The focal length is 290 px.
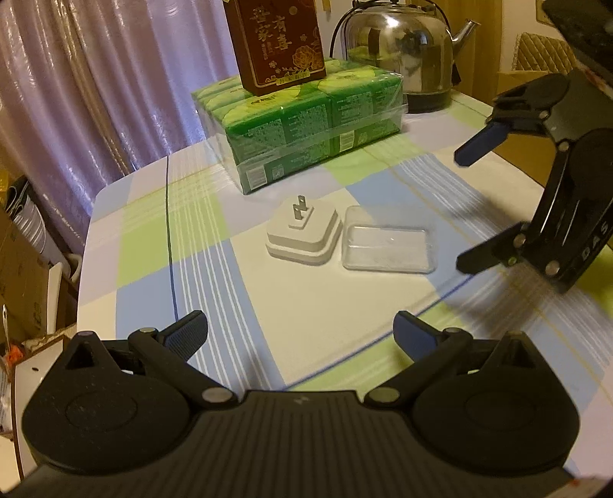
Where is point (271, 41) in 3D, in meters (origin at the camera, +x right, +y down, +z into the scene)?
(-0.038, -0.248, 0.283)

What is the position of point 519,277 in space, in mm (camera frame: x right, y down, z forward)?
(207, 31, 214)

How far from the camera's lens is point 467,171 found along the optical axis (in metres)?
0.33

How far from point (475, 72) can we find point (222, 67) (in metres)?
1.04

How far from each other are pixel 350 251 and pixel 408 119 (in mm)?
319

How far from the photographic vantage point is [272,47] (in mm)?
290

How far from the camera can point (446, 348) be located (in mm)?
79

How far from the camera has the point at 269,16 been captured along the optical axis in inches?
10.17

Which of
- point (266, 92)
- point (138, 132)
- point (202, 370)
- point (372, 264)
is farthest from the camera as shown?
point (138, 132)

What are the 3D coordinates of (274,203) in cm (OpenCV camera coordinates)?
(-3.2, -4.8, 33.0)

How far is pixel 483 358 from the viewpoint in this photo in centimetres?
7.7

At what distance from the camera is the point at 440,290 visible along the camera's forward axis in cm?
22.4

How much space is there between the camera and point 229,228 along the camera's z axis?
313 millimetres

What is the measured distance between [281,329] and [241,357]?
4.0cm

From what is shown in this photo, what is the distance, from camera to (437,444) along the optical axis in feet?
0.14

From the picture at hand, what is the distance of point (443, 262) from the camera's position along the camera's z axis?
24.3 centimetres

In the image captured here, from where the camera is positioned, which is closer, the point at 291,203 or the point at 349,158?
the point at 291,203

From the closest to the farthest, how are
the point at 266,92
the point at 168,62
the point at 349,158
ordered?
1. the point at 266,92
2. the point at 349,158
3. the point at 168,62

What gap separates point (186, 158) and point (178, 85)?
89.7cm

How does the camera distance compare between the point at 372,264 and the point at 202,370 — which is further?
the point at 372,264

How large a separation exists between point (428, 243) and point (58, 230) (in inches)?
61.88

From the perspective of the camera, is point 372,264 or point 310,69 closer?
point 372,264

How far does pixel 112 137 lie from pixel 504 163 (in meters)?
1.34
